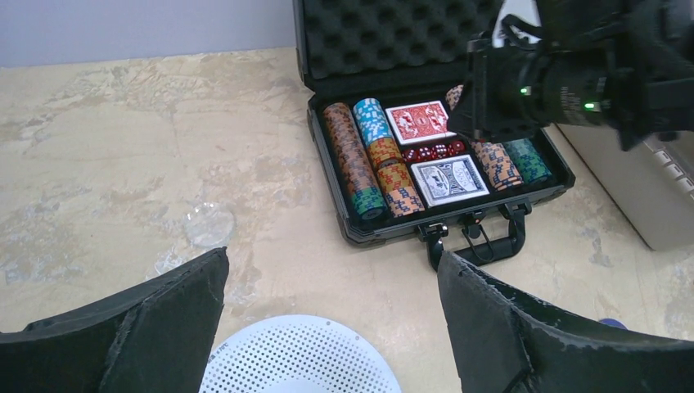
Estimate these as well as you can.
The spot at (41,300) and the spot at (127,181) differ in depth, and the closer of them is the spot at (41,300).
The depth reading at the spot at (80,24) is 47.1 cm.
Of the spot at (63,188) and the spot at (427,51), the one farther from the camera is the spot at (427,51).
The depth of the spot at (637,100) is 20.7 cm.
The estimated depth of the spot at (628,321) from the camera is 43.6 cm.
